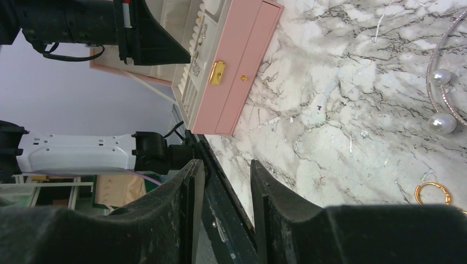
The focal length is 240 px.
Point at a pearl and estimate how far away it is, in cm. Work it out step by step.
Location: (441, 122)
Opposite edges: (442, 113), (442, 135)
Size in the image = 135 - 113 = 22 px
Physical size: about 1.5 cm
Depth = focal length * physical size / size in the image = 240 * 1.5 / 22 = 16.4 cm
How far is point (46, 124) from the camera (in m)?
0.708
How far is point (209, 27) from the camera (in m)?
0.370
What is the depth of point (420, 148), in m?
0.180
